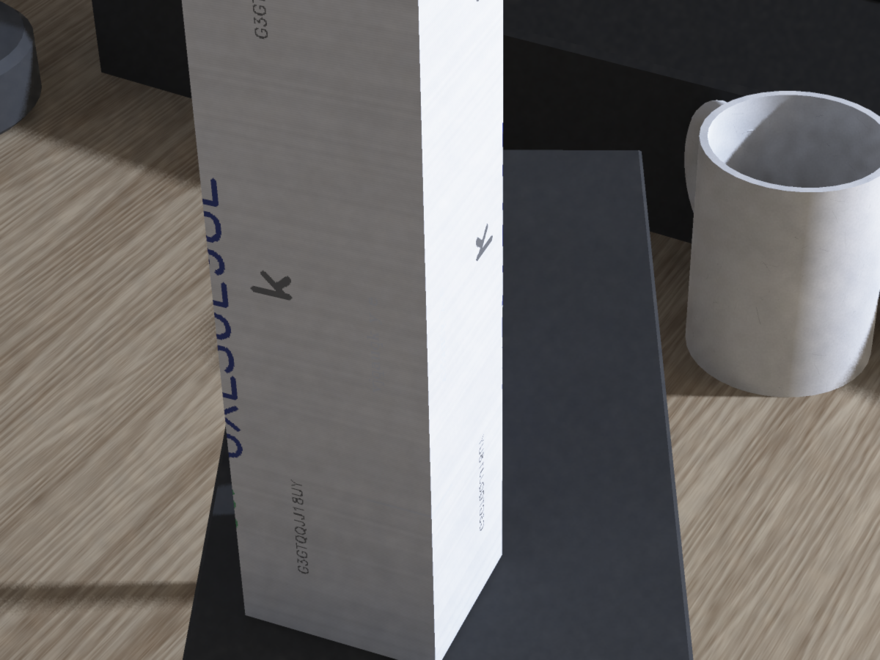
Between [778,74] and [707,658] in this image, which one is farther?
[778,74]

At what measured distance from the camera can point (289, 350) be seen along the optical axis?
0.383 metres

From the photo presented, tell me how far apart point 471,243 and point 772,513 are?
1.116 feet

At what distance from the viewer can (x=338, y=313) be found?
14.68 inches

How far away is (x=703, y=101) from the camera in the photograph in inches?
31.01

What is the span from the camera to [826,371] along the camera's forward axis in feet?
2.426

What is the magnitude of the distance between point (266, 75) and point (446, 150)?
3.5 cm

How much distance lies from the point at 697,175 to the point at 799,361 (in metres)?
0.078

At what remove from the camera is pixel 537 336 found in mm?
516

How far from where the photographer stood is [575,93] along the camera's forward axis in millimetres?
818

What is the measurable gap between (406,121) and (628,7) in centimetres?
67.3

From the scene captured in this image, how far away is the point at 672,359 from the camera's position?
30.07 inches

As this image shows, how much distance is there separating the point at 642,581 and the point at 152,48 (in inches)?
21.79

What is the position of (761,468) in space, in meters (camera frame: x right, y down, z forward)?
(0.115, 0.050, 0.711)

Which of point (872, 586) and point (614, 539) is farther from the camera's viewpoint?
point (872, 586)

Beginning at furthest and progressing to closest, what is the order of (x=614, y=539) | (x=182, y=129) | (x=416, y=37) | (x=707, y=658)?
(x=182, y=129), (x=707, y=658), (x=614, y=539), (x=416, y=37)

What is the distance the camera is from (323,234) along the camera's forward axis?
1.192ft

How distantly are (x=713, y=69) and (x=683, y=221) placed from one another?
14.5cm

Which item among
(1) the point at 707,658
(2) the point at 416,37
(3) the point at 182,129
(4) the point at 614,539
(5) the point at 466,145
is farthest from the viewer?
(3) the point at 182,129

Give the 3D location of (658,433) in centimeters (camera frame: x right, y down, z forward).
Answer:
(5.3, 2.5, 48.3)

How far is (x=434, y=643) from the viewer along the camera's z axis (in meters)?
0.414

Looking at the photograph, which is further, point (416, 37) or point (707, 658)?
point (707, 658)

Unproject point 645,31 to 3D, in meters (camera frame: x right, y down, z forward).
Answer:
(0.101, -0.146, 0.974)
